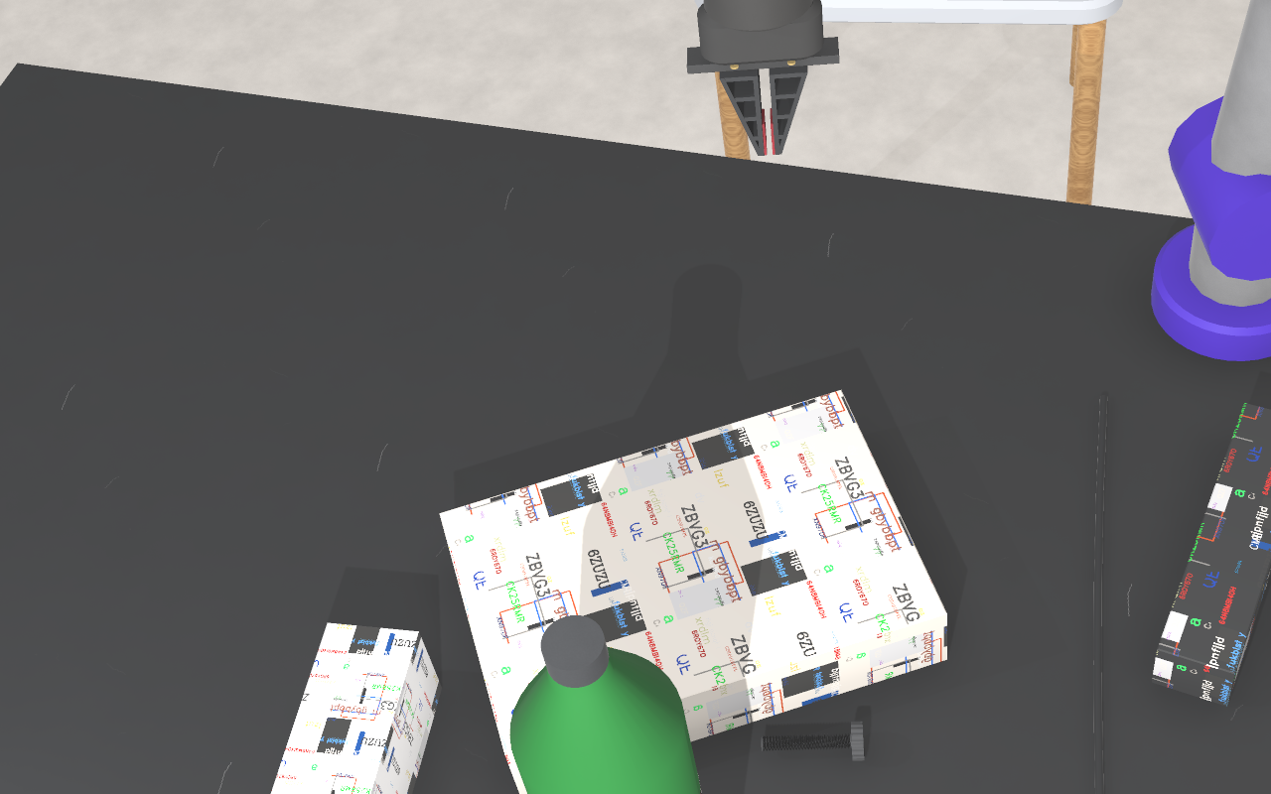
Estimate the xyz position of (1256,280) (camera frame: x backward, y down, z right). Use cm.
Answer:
(-128.8, -7.9, 42.3)

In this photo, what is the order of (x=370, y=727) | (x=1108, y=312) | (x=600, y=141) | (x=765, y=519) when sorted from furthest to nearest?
(x=600, y=141), (x=1108, y=312), (x=765, y=519), (x=370, y=727)

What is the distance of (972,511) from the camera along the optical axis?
127.2 centimetres

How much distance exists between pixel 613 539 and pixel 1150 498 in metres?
0.360

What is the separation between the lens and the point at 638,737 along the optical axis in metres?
0.909

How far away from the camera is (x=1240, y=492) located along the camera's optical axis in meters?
1.206

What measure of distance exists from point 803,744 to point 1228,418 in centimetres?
38.4

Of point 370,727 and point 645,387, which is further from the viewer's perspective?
point 645,387

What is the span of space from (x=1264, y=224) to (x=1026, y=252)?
0.220m

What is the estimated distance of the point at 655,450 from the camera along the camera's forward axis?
126.9cm

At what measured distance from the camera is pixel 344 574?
1307 mm

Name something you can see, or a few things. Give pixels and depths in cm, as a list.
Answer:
- box (708, 569): 120.4 cm

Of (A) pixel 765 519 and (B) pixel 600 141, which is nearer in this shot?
(A) pixel 765 519

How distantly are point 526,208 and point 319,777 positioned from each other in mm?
546

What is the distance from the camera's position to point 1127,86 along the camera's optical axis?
2.447 metres

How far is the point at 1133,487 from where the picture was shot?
126.8 centimetres

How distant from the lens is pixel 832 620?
1.168 metres

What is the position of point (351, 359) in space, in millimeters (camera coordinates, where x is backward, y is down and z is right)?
(-1432, -28, -215)
